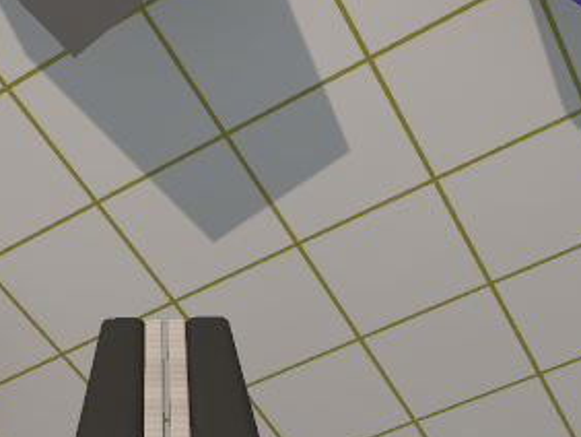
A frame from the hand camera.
Can you tell me which is farther away, the spot at column 441, row 66 or the spot at column 365, row 388?
=> the spot at column 365, row 388
Give me the depth of the spot at column 365, row 97. Roughly is fine.
=> about 18 cm
Range to the spot at column 520, row 106? Roughly is fine.
=> about 18 cm
the spot at column 532, row 135 further than 24 cm from cam
=> nope
In the actual world, the spot at column 520, row 106 is how far from the spot at column 365, row 388? Roughly is fine.
=> about 9 cm
